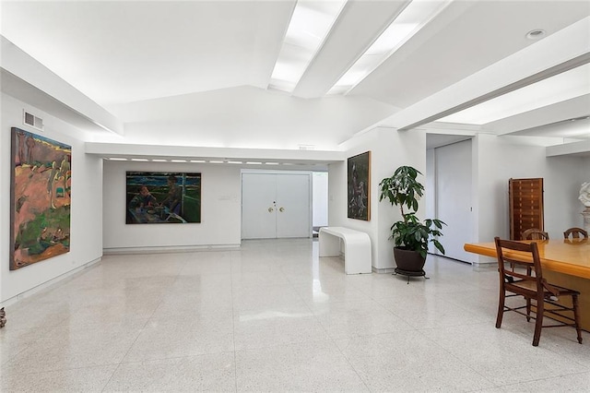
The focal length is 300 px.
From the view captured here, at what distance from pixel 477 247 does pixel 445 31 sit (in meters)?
3.15

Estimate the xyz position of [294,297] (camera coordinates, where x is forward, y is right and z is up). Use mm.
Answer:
(4203, -7, -1435)

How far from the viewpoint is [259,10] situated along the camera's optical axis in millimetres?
3836

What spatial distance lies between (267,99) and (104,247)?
561cm

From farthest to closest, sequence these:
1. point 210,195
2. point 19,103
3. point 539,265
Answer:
point 210,195, point 19,103, point 539,265

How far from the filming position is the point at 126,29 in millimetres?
3783

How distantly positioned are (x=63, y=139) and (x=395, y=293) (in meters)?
6.00

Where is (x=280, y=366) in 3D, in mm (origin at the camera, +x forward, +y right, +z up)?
(2465, -119, -1418)

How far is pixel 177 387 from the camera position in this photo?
7.18 feet

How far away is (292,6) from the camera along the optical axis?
3.66 meters

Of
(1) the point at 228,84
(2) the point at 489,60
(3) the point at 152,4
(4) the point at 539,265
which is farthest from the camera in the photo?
(1) the point at 228,84

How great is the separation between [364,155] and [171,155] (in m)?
4.17

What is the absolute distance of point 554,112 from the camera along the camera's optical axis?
4.94 m

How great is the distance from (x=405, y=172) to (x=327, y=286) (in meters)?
2.38

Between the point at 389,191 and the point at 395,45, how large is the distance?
7.86 feet

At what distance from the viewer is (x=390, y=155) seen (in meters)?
5.62

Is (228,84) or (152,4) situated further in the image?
(228,84)

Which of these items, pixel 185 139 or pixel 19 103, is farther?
pixel 185 139

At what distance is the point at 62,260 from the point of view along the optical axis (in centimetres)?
502

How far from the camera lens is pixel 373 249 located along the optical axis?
18.6ft

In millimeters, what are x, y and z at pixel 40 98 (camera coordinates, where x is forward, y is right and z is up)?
(3879, -3344, 1288)

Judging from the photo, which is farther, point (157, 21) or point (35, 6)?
point (157, 21)

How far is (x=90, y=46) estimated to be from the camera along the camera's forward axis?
3984 millimetres
